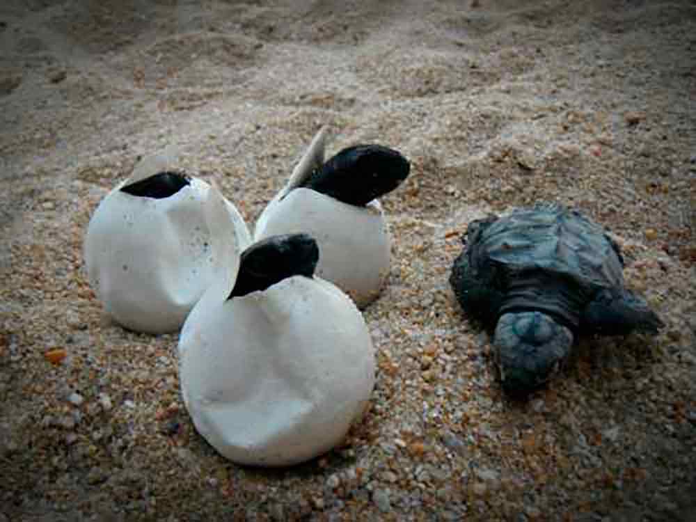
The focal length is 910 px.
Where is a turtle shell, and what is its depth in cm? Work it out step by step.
Position in the image: (534, 264)
Edges: (452, 272), (621, 257)
Size in pixels = sqrt((621 - 452)**2 + (272 - 257)**2) = 170 px
Real size ~ 3.9 cm
Distance from the camera = focal length * real size / size in pixels = 910 * 3.9 / 170 = 20.9 cm
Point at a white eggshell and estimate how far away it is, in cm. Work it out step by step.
Position in the image: (276, 370)
Edges: (186, 404), (368, 337)
Size in pixels = sqrt((368 - 186)**2 + (404 - 337)**2) = 194 px
Real size ~ 3.7 cm
Distance from the camera = focal length * real size / size in pixels = 910 * 3.7 / 194 = 17.4 cm
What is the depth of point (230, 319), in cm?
17.6
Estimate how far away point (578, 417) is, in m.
0.19
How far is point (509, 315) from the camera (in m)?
0.20
